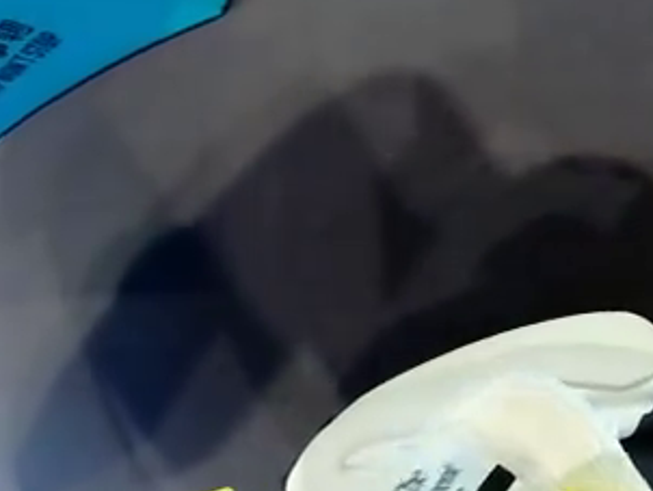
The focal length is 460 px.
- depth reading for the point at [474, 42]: 17 centimeters
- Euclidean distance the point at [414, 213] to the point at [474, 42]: 8 centimeters
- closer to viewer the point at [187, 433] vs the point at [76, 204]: the point at [187, 433]
